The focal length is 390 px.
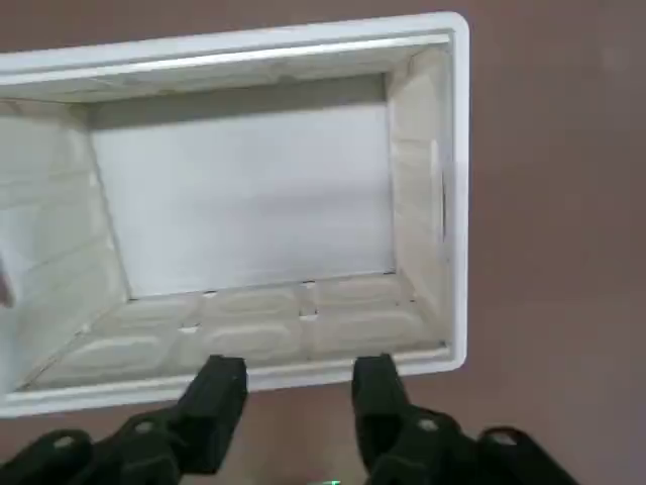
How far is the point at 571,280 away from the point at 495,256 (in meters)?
0.103

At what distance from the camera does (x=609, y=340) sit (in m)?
0.489

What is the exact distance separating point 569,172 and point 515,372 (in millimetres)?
256

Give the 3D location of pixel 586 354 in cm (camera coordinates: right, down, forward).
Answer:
(33.3, 13.7, 49.5)

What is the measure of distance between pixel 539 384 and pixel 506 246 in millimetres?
204

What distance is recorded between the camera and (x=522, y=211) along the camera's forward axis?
43.4 cm

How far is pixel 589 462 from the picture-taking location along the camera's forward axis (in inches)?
21.46

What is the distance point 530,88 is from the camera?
1.294 feet

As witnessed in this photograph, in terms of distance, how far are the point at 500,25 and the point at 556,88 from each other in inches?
3.42

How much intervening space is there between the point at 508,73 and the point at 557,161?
0.110 metres

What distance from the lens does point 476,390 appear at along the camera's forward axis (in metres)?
0.506

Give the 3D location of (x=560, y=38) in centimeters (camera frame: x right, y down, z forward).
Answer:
(23.2, -20.5, 38.2)

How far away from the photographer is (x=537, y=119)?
40.4cm

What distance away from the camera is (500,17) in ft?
1.230

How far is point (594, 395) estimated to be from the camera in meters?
0.514

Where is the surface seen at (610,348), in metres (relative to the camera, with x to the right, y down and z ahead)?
(0.362, 0.129, 0.493)

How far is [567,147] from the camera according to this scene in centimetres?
41.4
